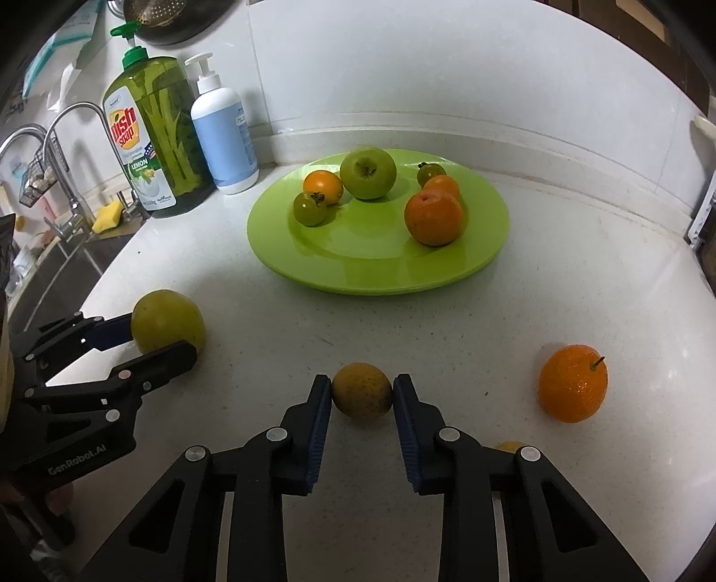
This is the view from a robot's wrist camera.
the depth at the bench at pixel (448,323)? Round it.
0.16 meters

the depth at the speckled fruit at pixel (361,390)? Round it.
0.11 meters

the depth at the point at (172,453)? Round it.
0.12 meters

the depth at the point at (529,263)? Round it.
0.19 meters

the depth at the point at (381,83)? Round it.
0.24 meters

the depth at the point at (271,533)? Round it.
0.04 meters

